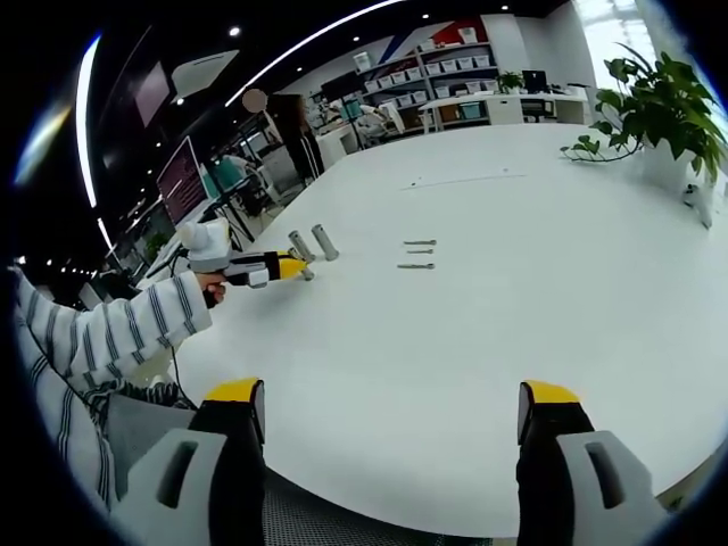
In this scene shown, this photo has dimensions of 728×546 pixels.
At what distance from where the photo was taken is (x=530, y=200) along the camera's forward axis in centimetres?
34.4

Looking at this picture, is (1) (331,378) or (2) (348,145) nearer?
(1) (331,378)

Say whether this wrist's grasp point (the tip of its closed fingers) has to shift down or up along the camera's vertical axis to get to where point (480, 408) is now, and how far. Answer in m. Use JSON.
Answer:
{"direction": "down", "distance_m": 0.048}

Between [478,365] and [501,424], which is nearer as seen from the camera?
[501,424]

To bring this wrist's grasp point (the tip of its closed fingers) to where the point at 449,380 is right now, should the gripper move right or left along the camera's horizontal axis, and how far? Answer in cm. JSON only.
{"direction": "right", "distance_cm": 5.9}

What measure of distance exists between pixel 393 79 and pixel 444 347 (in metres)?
5.589

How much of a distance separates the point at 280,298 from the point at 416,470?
33.3cm

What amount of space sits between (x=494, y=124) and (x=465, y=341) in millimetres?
2875

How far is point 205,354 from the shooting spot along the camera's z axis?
0.351 meters

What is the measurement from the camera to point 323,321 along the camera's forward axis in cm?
31.0

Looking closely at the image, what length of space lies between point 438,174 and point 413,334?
43.6 cm

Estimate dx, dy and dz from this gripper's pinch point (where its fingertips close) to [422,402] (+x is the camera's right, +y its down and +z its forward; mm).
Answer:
(34, 48, 67)

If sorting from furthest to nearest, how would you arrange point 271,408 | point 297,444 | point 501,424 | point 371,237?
point 371,237
point 271,408
point 297,444
point 501,424

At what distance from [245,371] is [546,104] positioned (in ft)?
14.395

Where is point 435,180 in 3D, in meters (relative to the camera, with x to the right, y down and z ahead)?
(0.127, -0.226, 0.515)

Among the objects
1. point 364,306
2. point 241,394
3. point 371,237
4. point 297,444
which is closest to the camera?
point 241,394

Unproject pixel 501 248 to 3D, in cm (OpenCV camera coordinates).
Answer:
(16.1, -3.9, 29.2)

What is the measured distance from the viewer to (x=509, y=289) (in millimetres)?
243

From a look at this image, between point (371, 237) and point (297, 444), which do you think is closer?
point (297, 444)

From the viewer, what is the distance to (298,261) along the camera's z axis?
359 millimetres

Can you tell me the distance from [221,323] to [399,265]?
370 millimetres

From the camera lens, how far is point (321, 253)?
0.444 metres

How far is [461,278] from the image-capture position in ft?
0.921

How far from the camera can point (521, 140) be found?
0.579 metres

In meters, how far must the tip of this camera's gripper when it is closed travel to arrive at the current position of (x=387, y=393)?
0.097

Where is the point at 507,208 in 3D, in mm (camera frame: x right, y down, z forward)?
(211, -115, 349)

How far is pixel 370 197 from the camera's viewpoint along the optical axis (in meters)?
0.561
